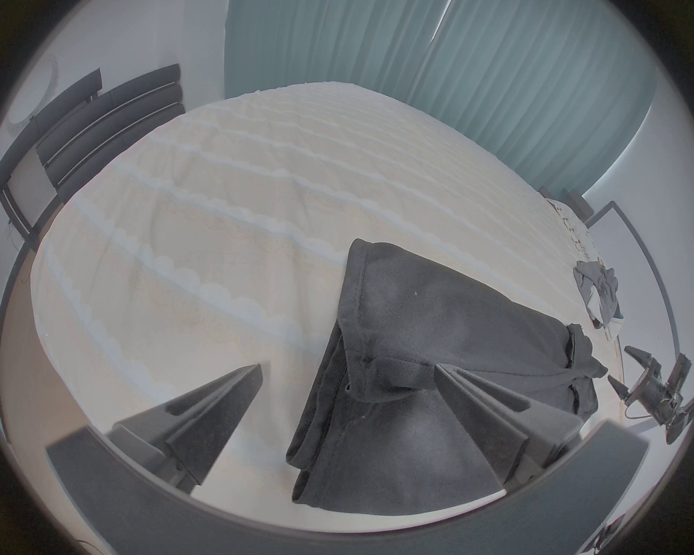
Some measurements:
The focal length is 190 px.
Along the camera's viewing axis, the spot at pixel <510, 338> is 14.7 centimeters out.
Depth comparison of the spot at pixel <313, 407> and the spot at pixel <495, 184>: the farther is the spot at pixel <495, 184>.
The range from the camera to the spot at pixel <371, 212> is 19.8 centimeters.
